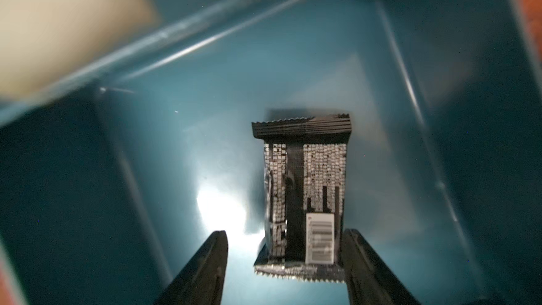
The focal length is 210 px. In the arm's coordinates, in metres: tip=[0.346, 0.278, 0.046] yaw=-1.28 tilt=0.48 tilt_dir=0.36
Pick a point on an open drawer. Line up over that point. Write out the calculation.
Open drawer: at (413, 78)
Where the gripper would land: (291, 238)
Error right in the image ~ 0.068 m
Error up in the image ~ 0.078 m
Image right, in the arm's axes = (cos(yaw), sin(yaw)) = (cos(-1.28), sin(-1.28)) = (0.287, -0.958)
Image up, in the arm's axes = (-sin(yaw), cos(yaw)) = (0.958, 0.287)
Move = error right * image right + error up * image up = 0.068 * (0.287, -0.958) + 0.078 * (0.958, 0.287) = (0.094, -0.043) m
Target = tip + move = (0.346, 0.278) + (0.094, -0.043) = (0.440, 0.235) m
Distance to move = sqrt(0.094**2 + (-0.043)**2) = 0.103 m
Lined up before the move (within 0.02 m)? 0.103 >= 0.02, so no
